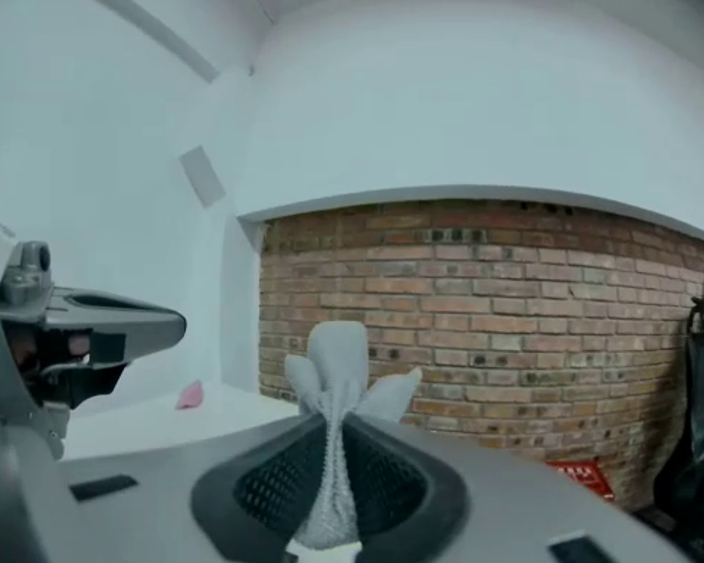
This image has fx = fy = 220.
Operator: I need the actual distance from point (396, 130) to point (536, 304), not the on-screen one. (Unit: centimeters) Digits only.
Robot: 73.7
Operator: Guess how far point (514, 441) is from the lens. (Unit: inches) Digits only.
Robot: 21.8
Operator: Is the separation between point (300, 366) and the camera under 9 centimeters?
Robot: No
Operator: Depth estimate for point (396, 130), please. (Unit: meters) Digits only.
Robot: 0.664
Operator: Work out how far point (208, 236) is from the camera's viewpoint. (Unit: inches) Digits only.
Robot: 30.6
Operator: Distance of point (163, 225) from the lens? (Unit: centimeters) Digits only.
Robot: 63.2
